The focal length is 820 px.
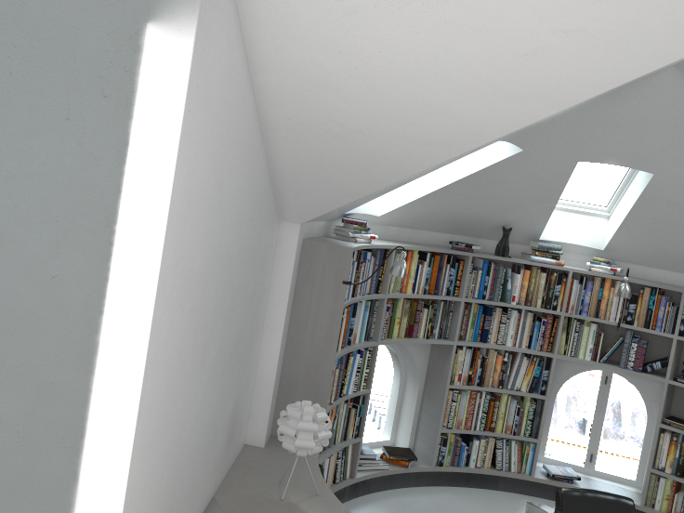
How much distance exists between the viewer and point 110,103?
2634 mm

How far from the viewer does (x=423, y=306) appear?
7.00 metres

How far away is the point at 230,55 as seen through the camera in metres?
3.10

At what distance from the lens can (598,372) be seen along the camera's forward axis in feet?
103

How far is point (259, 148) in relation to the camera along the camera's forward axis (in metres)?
4.06

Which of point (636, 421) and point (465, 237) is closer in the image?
point (465, 237)

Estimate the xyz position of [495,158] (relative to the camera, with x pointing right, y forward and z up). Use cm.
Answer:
(114, 606, 73)

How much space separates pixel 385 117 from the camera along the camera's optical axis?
3700 millimetres

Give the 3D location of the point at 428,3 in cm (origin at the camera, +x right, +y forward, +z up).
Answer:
(30, 285, 88)

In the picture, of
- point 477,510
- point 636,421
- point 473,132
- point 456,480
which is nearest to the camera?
point 473,132

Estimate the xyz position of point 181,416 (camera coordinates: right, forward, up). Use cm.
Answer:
(-65, 338, -65)

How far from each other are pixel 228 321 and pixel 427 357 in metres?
3.63

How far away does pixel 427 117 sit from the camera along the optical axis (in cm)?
363

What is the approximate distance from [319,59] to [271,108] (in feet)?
1.80

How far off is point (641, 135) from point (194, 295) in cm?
392

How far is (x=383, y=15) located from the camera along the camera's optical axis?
2.97 metres

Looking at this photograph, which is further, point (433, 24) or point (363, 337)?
point (363, 337)

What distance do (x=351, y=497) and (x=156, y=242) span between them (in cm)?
444

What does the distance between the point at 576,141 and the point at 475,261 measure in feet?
5.37

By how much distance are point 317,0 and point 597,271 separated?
4.91 m

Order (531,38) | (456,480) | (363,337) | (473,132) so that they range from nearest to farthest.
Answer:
(531,38)
(473,132)
(363,337)
(456,480)

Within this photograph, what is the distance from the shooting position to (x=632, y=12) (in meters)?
2.70

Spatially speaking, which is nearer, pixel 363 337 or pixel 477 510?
pixel 363 337
